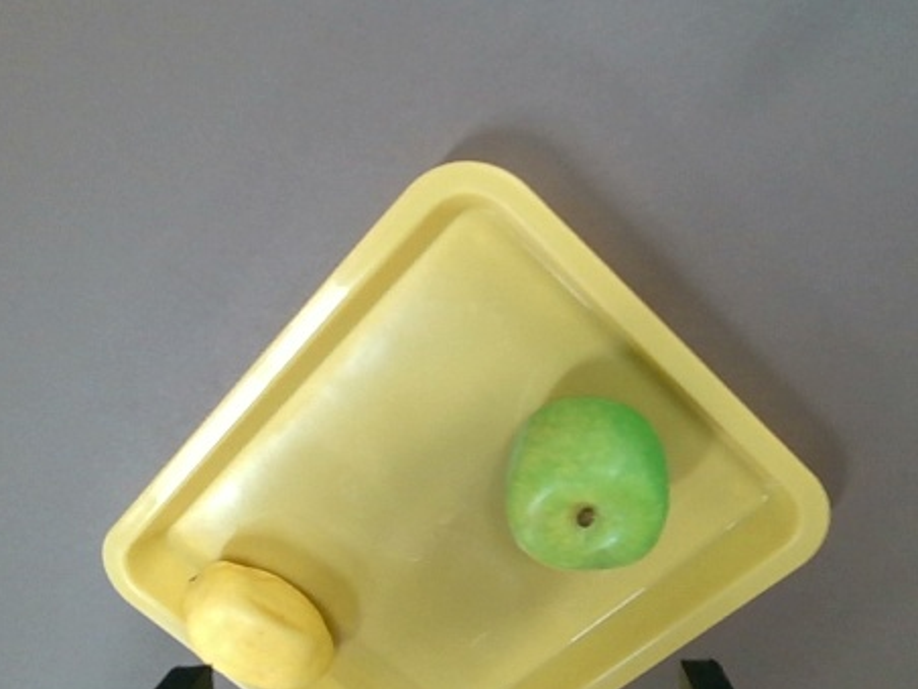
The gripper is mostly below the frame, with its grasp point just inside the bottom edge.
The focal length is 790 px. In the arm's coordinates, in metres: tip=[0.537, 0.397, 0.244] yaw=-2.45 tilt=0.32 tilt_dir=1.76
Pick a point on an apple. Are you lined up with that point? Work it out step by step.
Apple: at (587, 464)
Spot straight below the gripper: (548, 325)
Error right in the image ≈ 0.023 m
Error up in the image ≈ -0.043 m
Image right, in the arm's axes = (cos(yaw), sin(yaw)) = (cos(-2.45), sin(-2.45)) = (-0.770, -0.638)
Image up, in the arm's axes = (-sin(yaw), cos(yaw)) = (0.638, -0.770)
Move = error right * image right + error up * image up = 0.023 * (-0.770, -0.638) + (-0.043) * (0.638, -0.770) = (-0.045, 0.018) m
Target = tip + move = (0.537, 0.397) + (-0.045, 0.018) = (0.492, 0.415) m
Distance to move = sqrt((-0.045)^2 + 0.018^2) = 0.048 m
Lined up (within 0.02 m)? 0.048 >= 0.02, so no
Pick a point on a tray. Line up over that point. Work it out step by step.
Tray: at (344, 474)
Spot straight below the gripper: (548, 325)
Error right in the image ≈ -0.112 m
Error up in the image ≈ -0.092 m
Image right, in the arm's axes = (cos(yaw), sin(yaw)) = (cos(-2.45), sin(-2.45)) = (-0.770, -0.638)
Image up, in the arm's axes = (-sin(yaw), cos(yaw)) = (0.638, -0.770)
Move = error right * image right + error up * image up = -0.112 * (-0.770, -0.638) + (-0.092) * (0.638, -0.770) = (0.028, 0.142) m
Target = tip + move = (0.537, 0.397) + (0.028, 0.142) = (0.565, 0.539) m
Distance to move = sqrt(0.028^2 + 0.142^2) = 0.145 m
Lined up before the move (within 0.02 m)? 0.145 >= 0.02, so no
